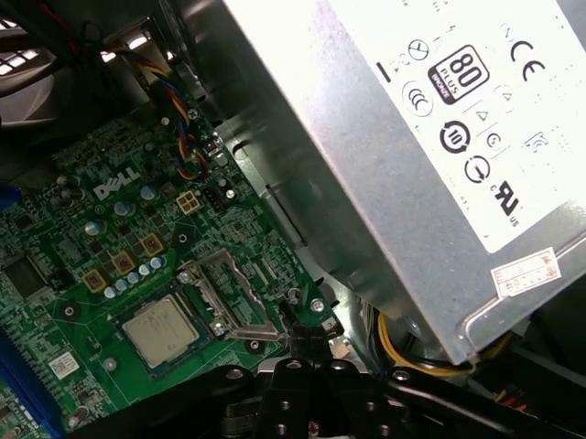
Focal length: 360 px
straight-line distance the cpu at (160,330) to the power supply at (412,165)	17.7 centimetres
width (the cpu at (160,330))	3.3 centimetres
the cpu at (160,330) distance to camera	20.3 centimetres
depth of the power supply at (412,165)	7.4 centimetres
